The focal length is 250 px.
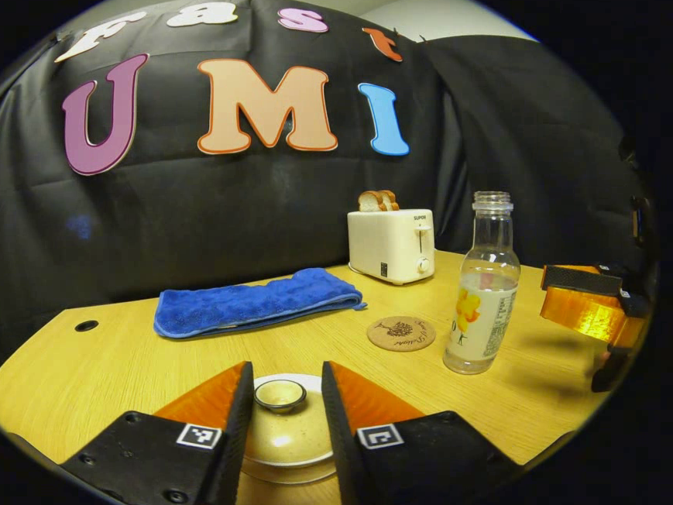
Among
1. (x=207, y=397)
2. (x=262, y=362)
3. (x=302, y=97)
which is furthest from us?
(x=302, y=97)

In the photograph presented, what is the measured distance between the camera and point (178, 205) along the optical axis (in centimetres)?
44.2

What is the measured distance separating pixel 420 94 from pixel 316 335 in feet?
3.115

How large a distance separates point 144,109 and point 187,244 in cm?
38.7

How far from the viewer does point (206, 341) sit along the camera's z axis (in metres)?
0.280

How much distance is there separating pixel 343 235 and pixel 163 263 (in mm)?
451

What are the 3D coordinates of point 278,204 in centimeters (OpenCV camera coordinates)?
(-13.0, -12.5, 54.9)

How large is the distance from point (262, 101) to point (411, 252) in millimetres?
513

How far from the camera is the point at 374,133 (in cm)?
63.6

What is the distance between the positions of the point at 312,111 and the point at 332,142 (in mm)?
107

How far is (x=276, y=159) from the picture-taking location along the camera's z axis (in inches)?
20.62

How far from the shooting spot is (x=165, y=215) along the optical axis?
432mm

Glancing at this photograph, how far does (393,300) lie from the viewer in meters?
0.421

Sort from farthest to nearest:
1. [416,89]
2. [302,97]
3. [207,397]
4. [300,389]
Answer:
[416,89] > [302,97] > [300,389] > [207,397]

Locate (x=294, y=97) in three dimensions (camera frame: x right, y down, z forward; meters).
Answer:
(-0.081, -0.445, 0.507)

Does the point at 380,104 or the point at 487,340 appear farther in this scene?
the point at 380,104

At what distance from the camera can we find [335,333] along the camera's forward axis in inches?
12.35

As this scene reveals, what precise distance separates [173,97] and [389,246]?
61.2cm

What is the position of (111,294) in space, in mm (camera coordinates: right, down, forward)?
(-515, 111, 392)

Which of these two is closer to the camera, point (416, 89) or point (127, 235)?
point (127, 235)

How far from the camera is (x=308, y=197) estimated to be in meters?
0.579

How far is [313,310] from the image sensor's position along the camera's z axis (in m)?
0.365

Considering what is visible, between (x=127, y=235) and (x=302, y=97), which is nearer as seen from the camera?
(x=127, y=235)
